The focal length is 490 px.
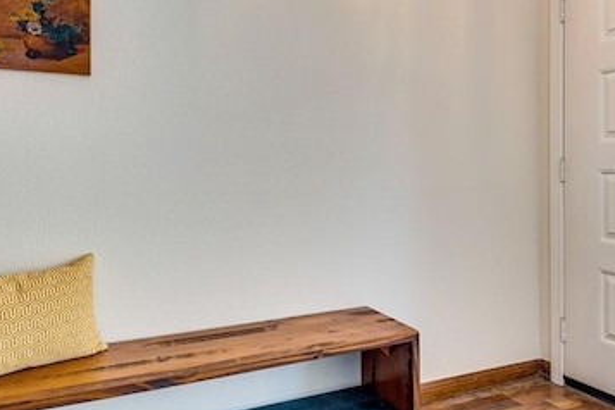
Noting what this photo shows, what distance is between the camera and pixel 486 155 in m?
2.29

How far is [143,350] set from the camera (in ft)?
5.48

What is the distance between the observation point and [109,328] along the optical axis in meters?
1.76

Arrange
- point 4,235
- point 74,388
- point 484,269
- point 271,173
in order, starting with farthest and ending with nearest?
point 484,269 → point 271,173 → point 4,235 → point 74,388

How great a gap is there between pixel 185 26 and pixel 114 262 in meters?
0.88

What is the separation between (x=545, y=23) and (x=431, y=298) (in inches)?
57.8

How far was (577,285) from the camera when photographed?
226cm

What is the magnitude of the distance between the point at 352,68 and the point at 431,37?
1.42 feet

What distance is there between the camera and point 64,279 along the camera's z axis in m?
1.59

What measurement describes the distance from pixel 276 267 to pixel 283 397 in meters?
0.51

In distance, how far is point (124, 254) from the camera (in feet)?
5.81

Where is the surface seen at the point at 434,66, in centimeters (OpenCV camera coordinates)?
(58, -63, 217)

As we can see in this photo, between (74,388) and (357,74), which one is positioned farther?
(357,74)

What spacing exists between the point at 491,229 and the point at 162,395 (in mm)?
1590

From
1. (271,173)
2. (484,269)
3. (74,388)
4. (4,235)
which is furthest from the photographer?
(484,269)

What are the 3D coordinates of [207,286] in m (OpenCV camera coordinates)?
(-0.37, 0.30, 1.88)

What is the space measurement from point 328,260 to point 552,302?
1199mm

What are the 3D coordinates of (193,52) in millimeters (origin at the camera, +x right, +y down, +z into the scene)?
(-412, -563, 1819)

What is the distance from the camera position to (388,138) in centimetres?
210

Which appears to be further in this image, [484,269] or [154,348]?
[484,269]

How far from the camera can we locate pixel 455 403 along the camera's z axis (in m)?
2.19

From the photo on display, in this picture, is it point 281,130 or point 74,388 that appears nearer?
point 74,388

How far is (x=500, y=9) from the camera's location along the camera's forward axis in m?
2.27
